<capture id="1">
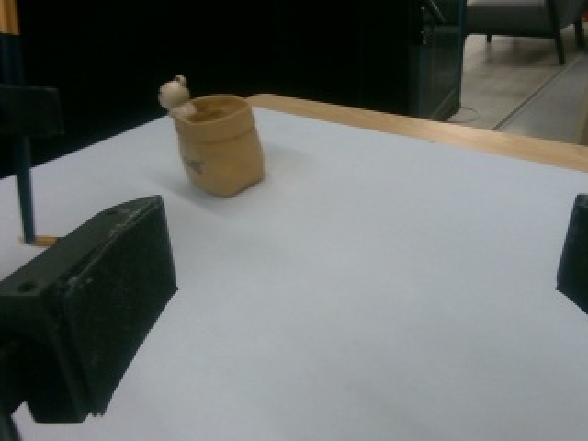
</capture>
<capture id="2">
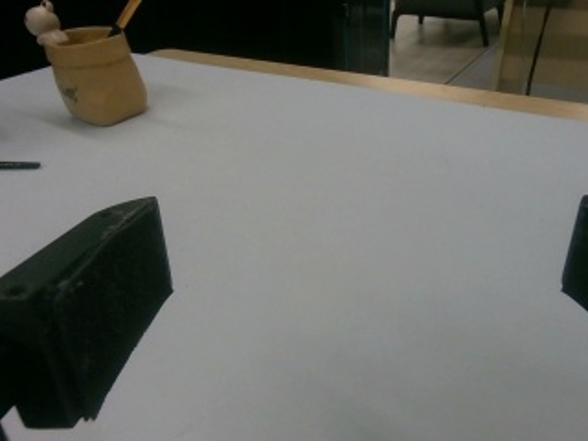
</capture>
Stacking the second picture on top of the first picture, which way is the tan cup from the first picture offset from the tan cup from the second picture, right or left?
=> Right.
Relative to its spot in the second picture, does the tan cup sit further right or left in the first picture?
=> Right.
